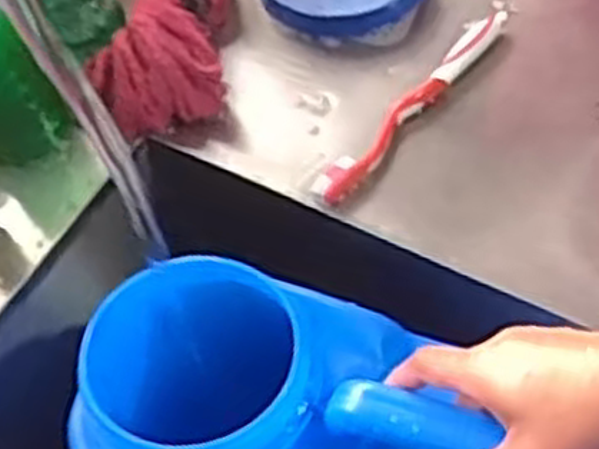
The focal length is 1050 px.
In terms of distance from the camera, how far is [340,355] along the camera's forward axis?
1.859 ft

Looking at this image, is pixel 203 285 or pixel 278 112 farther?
pixel 278 112

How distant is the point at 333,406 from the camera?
52.4 centimetres

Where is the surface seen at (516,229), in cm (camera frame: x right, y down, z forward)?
(13.1, 0.3, 62.6)

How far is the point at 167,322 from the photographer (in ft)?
1.864

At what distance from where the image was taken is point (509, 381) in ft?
1.498

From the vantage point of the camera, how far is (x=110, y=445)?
0.540 metres

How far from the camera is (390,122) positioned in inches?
26.80

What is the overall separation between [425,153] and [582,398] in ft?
0.832

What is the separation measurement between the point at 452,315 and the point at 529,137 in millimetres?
127

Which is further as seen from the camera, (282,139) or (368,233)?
(282,139)

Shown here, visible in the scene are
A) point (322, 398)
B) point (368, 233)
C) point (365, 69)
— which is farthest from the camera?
point (365, 69)

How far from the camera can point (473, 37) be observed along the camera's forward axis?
0.705 meters

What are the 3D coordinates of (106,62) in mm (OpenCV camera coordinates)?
(-122, -103, 697)

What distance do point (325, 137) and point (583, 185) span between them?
169mm

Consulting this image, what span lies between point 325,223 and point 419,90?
11.3 centimetres

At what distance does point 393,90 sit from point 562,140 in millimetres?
117

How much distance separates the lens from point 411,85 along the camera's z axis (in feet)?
2.300

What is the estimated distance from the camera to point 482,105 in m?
0.680

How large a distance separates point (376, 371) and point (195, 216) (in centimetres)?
18.1

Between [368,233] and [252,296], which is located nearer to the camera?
[252,296]

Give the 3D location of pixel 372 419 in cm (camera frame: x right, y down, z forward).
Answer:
(3.5, 9.5, 50.7)

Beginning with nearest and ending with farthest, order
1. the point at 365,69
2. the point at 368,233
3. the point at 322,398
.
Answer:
the point at 322,398
the point at 368,233
the point at 365,69
